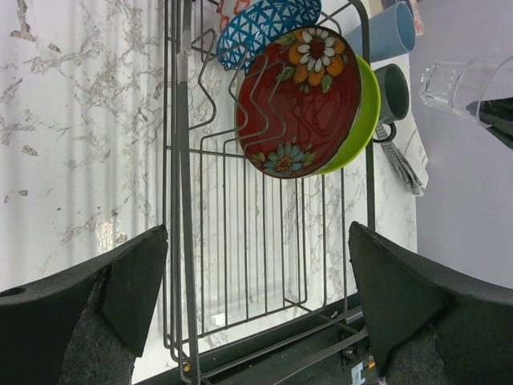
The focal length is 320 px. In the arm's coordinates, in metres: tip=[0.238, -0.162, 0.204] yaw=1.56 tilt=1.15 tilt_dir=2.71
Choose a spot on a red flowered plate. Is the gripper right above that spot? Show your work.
Red flowered plate: pixel (307, 90)
Where the gripper would land: (119, 230)
Error right in the picture ≈ 0.149 m
Error up in the picture ≈ 0.145 m
Picture right, in the arm's axes = (cos(yaw), sin(yaw)) = (cos(1.56), sin(1.56)) = (0.011, 1.000)
Picture up, in the arm's axes = (-sin(yaw), cos(yaw)) = (-1.000, 0.011)
Move = error right × picture right + error up × picture up = 0.149 × (0.011, 1.000) + 0.145 × (-1.000, 0.011) = (-0.143, 0.151) m
New position = tip + move = (0.238, -0.162) + (-0.143, 0.151) = (0.095, -0.011) m
Length of the move = √((-0.143)² + 0.151²) = 0.208 m
Lined up (within 0.02 m)? 0.208 ≥ 0.02, so no
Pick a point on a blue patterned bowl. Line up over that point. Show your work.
Blue patterned bowl: pixel (268, 19)
Where the gripper would land: (119, 230)
Error right in the picture ≈ 0.103 m
Error up in the picture ≈ 0.208 m
Picture right, in the arm's axes = (cos(yaw), sin(yaw)) = (cos(1.56), sin(1.56)) = (0.011, 1.000)
Picture up, in the arm's axes = (-sin(yaw), cos(yaw)) = (-1.000, 0.011)
Move = error right × picture right + error up × picture up = 0.103 × (0.011, 1.000) + 0.208 × (-1.000, 0.011) = (-0.207, 0.105) m
New position = tip + move = (0.238, -0.162) + (-0.207, 0.105) = (0.031, -0.057) m
Length of the move = √((-0.207)² + 0.105²) = 0.232 m
Lined up to begin with (within 0.02 m)? 0.232 ≥ 0.02, so no
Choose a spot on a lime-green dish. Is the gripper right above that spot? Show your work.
Lime-green dish: pixel (362, 131)
Where the gripper would land: (119, 230)
Error right in the picture ≈ 0.207 m
Error up in the picture ≈ 0.105 m
Picture right, in the arm's axes = (cos(yaw), sin(yaw)) = (cos(1.56), sin(1.56)) = (0.011, 1.000)
Picture up, in the arm's axes = (-sin(yaw), cos(yaw)) = (-1.000, 0.011)
Move = error right × picture right + error up × picture up = 0.207 × (0.011, 1.000) + 0.105 × (-1.000, 0.011) = (-0.103, 0.208) m
New position = tip + move = (0.238, -0.162) + (-0.103, 0.208) = (0.135, 0.046) m
Length of the move = √((-0.103)² + 0.208²) = 0.232 m
Lined up (within 0.02 m)? 0.232 ≥ 0.02, so no
